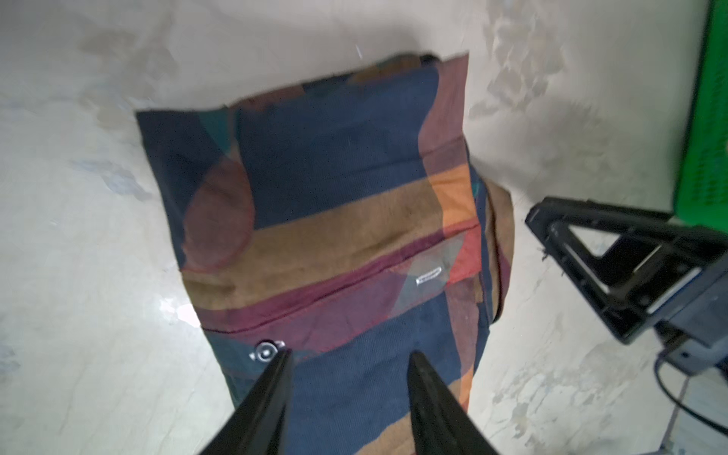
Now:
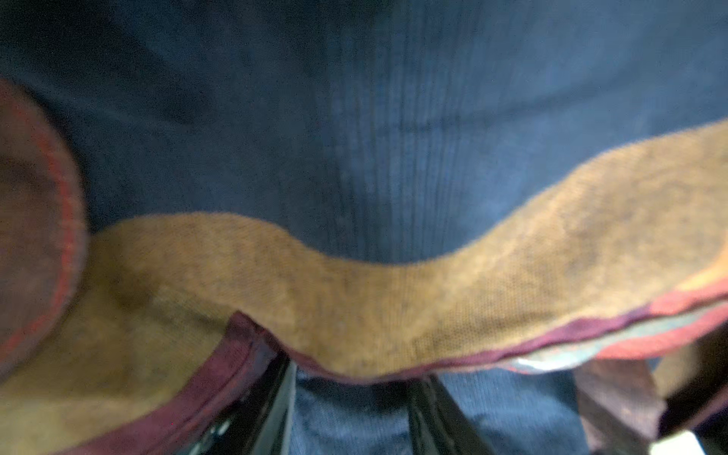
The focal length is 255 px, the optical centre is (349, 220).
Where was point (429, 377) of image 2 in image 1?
on the gripper
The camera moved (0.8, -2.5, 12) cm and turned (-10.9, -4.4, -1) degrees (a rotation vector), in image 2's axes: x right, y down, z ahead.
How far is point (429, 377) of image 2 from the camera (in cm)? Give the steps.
Match in image 1: it moves with the camera, so can't triangulate
Estimated depth ≈ 8.1 cm
